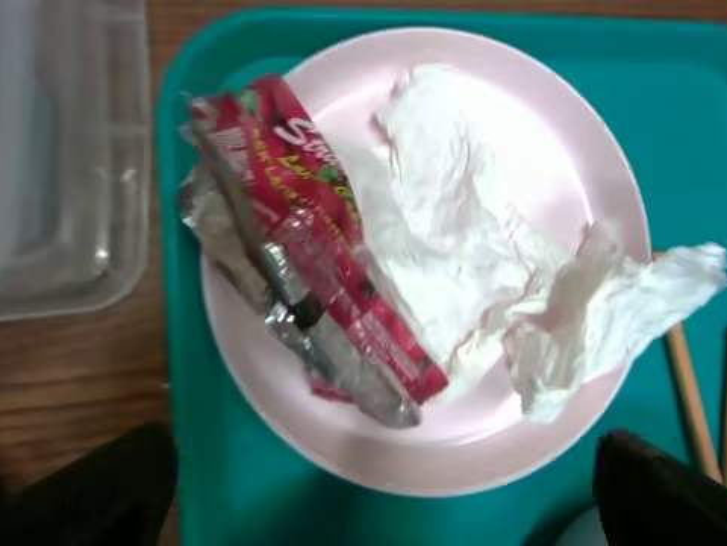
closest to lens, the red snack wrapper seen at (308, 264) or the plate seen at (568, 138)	the red snack wrapper
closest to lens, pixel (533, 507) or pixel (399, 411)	pixel (399, 411)
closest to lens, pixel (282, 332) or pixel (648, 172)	pixel (282, 332)
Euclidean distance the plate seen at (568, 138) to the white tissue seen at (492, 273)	2.7in
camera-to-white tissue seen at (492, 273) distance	8.4in
